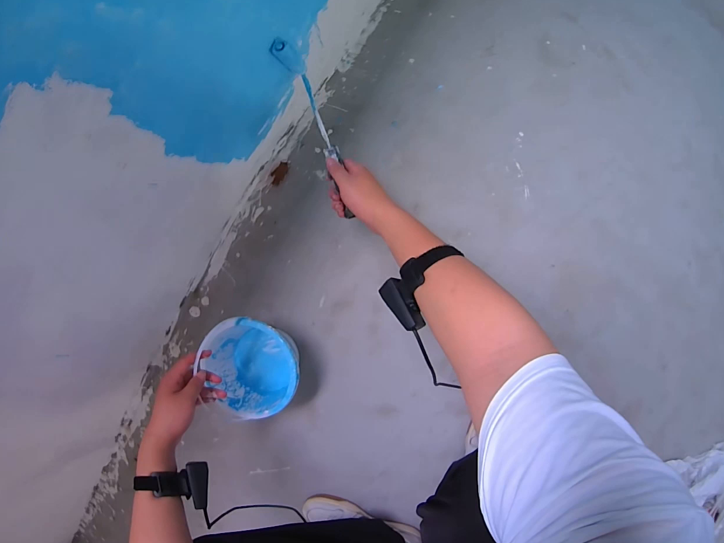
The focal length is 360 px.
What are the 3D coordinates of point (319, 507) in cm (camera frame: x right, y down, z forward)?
(-6.6, 50.7, 64.9)

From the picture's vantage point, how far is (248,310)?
0.71 m

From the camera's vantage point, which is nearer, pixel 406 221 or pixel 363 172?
pixel 406 221

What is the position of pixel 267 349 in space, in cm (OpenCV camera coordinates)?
(-17.4, 15.1, 66.1)

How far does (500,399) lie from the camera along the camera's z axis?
0.26m

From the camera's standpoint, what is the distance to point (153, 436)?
1.257 ft

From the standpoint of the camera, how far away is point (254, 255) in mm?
713

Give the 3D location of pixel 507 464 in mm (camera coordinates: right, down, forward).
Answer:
(108, 139, 217)

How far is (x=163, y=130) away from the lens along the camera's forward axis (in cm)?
38.4

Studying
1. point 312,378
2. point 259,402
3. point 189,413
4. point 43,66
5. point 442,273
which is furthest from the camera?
point 312,378

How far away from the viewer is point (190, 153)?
461mm

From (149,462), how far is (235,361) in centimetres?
31.3

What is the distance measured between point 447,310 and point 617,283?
1.727 feet

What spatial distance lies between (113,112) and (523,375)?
47.4cm

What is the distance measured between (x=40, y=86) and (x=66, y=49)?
0.04 meters

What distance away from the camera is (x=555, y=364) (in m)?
0.26

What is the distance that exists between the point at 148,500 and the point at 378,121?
2.465ft

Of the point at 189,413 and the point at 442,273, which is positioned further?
the point at 189,413

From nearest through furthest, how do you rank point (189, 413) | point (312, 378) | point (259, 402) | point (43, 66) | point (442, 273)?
point (43, 66)
point (442, 273)
point (189, 413)
point (259, 402)
point (312, 378)

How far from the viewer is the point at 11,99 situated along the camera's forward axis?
0.17 metres

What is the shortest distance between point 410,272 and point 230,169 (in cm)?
38.4

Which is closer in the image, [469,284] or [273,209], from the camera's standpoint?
[469,284]

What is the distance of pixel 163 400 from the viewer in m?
0.42
